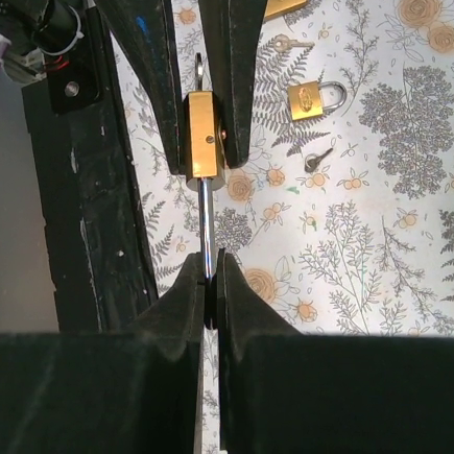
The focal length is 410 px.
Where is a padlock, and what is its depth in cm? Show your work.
Position in the image: (306, 101)
Endpoints: (290, 104), (347, 93)
Size in pixels = √((347 − 290)² + (104 − 93)²) = 58 px
Real size ≈ 5.9 cm
Depth = focal length × real size ÷ size in pixels = 410 × 5.9 ÷ 58 = 41.7 cm
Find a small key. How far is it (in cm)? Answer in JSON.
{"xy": [313, 161], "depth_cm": 41.9}
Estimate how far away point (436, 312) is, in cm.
37.5
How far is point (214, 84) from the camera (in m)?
0.13
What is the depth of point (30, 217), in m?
0.51
